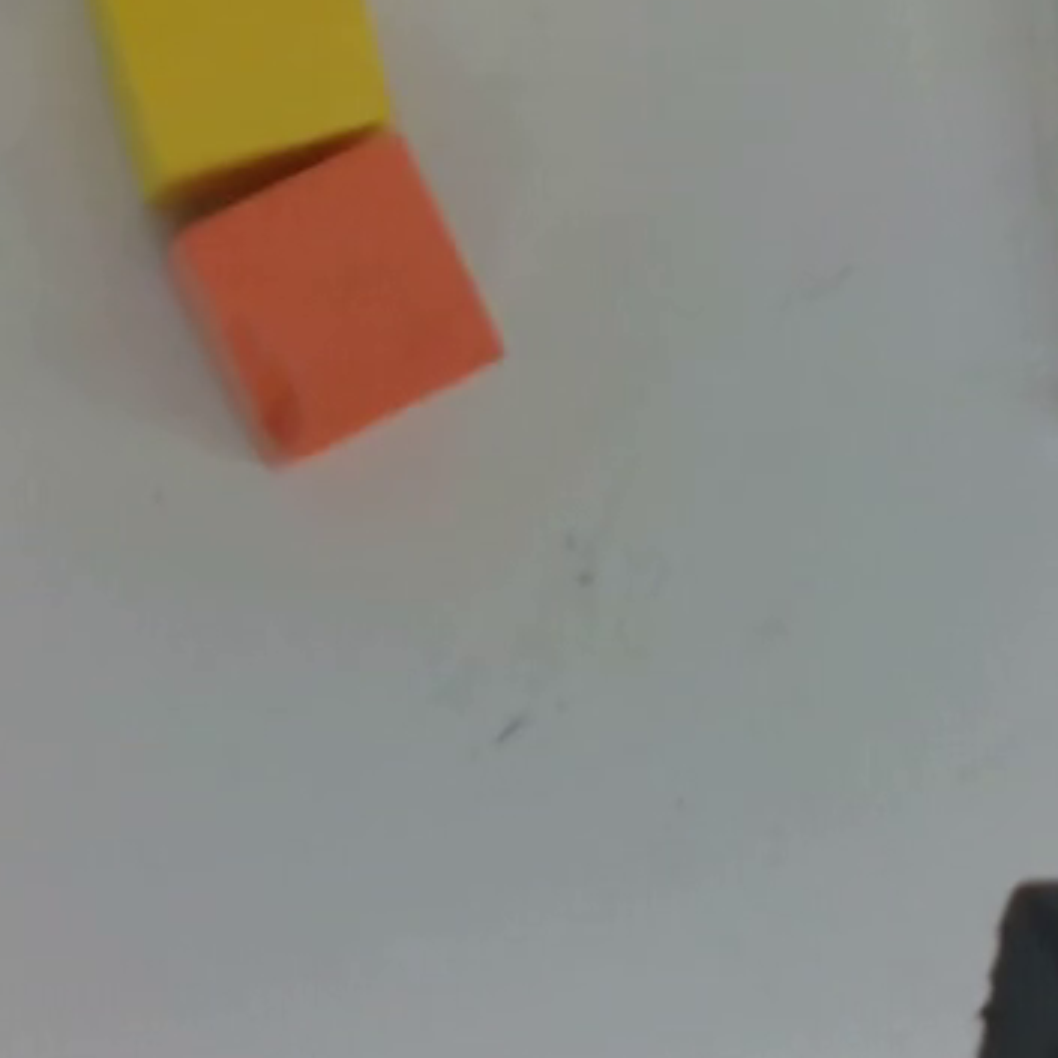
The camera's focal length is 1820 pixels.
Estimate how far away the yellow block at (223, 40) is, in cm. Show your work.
Actual size ≈ 4.0 cm
Endpoints: (113, 68), (363, 6)
Size in the image = √((363 - 113)² + (68 - 6)²) = 258 px
Depth = focal length · actual size / size in the image = 1820 · 4.0 / 258 = 28.2 cm
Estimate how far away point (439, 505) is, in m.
0.31
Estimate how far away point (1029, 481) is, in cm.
32.6
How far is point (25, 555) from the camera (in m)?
0.30
